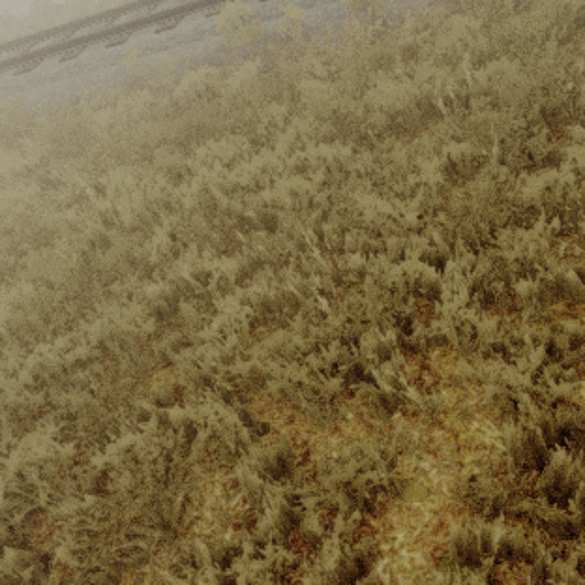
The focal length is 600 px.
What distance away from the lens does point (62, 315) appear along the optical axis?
4.97 meters

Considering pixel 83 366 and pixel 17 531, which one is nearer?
pixel 17 531

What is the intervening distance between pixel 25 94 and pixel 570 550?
10.6m

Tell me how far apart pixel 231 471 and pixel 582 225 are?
2959mm

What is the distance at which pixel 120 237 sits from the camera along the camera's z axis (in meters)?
5.69

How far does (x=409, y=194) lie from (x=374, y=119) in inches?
53.4

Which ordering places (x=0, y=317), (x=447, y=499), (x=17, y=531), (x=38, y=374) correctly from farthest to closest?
(x=0, y=317) > (x=38, y=374) > (x=17, y=531) > (x=447, y=499)

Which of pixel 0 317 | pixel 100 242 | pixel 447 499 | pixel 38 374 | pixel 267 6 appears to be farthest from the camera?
pixel 267 6

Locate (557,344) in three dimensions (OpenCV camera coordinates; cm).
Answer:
(161, 29, 368)

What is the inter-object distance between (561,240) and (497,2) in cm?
424

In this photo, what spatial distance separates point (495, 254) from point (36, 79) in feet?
31.2

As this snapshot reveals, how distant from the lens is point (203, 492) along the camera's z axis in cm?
395

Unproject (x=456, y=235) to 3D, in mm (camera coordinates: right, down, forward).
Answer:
(1261, -462, 4579)

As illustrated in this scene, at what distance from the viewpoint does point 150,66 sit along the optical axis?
9291mm

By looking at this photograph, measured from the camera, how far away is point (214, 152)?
6454 millimetres

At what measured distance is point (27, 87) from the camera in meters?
10.5

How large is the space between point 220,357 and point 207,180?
2.09 meters

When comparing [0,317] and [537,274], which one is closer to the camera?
[537,274]

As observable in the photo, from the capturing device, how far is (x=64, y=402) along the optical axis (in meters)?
4.58

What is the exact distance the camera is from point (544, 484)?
3089 millimetres

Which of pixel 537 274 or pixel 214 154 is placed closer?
pixel 537 274

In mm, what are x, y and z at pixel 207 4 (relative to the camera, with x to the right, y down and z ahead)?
(-1502, -5094, 10068)

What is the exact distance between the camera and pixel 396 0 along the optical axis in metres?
8.06
